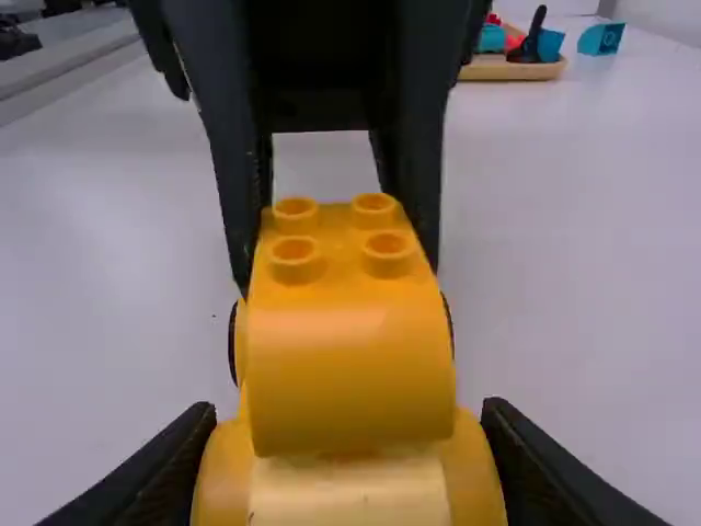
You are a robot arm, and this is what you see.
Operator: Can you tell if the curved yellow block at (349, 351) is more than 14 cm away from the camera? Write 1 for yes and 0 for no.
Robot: 0
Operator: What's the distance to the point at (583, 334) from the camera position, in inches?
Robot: 5.7 in
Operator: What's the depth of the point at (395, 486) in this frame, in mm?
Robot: 73 mm
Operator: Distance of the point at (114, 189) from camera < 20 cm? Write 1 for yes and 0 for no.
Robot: 0
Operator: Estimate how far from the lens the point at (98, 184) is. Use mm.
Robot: 250 mm
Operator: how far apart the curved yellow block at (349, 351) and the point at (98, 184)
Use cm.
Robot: 24.1 cm
